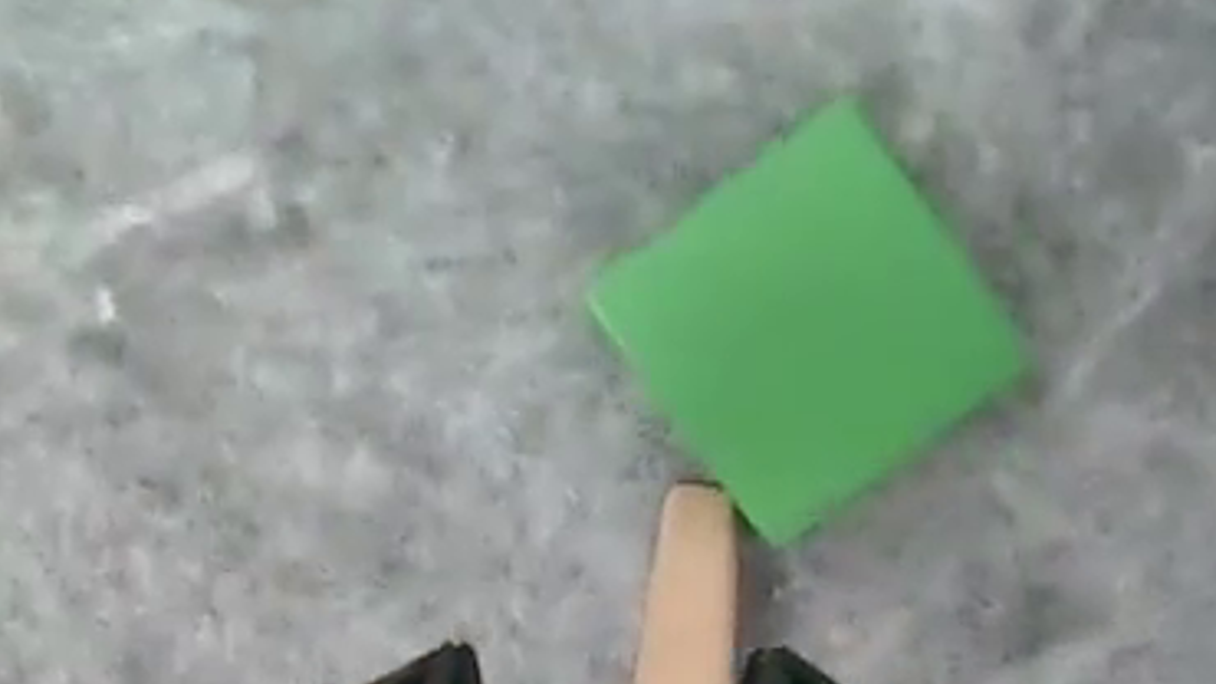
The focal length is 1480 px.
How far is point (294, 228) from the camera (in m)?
0.169
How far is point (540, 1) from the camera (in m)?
0.166
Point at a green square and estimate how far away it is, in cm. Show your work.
Location: (810, 323)
Endpoints: (674, 424), (944, 225)
Span in pixels = √((944 − 674)² + (424 − 225)²) = 335 px
Actual span ≈ 3.7 cm
Distance from the camera = focal length × actual span / span in pixels = 1480 × 3.7 / 335 = 16.3 cm
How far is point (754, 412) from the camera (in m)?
0.164
